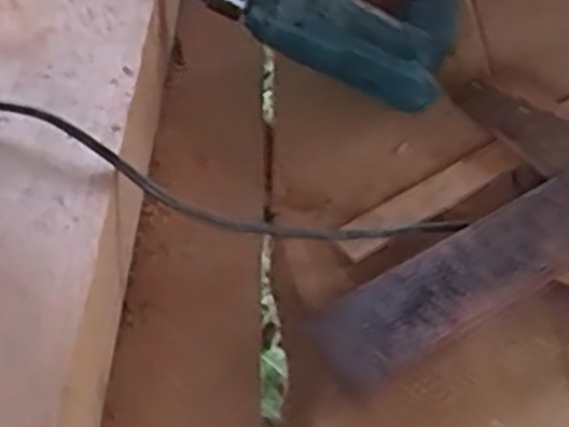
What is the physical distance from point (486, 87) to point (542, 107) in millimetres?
54

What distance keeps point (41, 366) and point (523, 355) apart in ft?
0.975

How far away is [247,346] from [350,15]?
0.288 m

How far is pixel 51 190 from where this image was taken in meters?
0.515

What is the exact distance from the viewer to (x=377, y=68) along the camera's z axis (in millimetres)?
683

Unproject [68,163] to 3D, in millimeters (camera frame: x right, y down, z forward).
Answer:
(-134, -31, 529)

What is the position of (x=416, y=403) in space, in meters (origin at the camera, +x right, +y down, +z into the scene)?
(0.082, 0.118, 0.524)

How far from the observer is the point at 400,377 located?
0.527 meters

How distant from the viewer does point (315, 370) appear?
0.532 m

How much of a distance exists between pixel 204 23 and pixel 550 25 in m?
0.335

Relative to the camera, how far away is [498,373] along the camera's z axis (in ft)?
1.754

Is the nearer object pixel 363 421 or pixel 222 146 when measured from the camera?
pixel 363 421

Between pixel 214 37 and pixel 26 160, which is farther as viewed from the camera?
pixel 214 37

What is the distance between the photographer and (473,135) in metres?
0.682

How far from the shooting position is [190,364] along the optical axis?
538 millimetres

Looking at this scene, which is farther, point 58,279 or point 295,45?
point 295,45

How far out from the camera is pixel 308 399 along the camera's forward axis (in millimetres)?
520

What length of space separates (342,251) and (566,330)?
16.0cm

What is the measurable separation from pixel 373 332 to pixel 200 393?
114 mm

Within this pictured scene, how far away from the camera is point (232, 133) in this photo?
0.703 metres

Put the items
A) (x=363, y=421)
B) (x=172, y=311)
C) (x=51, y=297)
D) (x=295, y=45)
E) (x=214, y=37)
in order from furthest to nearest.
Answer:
1. (x=214, y=37)
2. (x=295, y=45)
3. (x=172, y=311)
4. (x=363, y=421)
5. (x=51, y=297)

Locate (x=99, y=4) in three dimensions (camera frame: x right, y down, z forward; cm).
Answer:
(-13.8, -15.6, 63.3)

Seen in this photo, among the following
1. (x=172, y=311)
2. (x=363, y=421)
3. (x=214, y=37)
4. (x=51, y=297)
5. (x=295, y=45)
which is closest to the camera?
(x=51, y=297)
